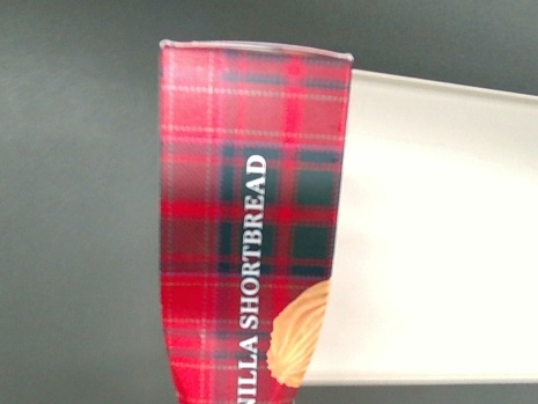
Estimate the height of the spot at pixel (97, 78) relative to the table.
approx. 0 mm
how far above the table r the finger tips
approx. 217 mm
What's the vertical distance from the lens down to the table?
approx. 364 mm
